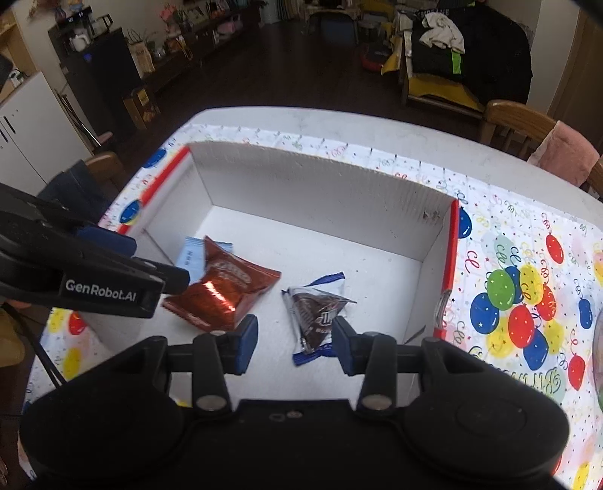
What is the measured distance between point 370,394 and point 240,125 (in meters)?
0.50

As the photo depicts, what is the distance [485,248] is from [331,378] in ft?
0.81

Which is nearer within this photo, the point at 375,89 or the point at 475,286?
the point at 475,286

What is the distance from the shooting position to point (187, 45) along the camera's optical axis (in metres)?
2.10

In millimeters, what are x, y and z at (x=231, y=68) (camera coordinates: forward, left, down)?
(2281, 642, -1864)

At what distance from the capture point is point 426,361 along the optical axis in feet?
0.25

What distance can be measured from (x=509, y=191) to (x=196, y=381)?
468 mm

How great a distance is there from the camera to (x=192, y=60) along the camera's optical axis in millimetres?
2223

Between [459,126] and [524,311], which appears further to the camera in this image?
[459,126]

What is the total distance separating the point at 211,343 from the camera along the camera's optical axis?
8.9 centimetres

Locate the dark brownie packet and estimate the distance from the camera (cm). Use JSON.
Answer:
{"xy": [319, 315], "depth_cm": 22.7}

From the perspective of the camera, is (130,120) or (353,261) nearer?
(353,261)

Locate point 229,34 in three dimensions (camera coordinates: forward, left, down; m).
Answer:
(2.621, 0.827, -2.775)

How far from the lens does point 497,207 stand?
0.33 m

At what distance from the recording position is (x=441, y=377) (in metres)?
0.06

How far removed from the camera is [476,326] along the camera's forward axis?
25.3cm

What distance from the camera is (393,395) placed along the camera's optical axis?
0.06m

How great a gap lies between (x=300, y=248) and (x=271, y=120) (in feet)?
0.91
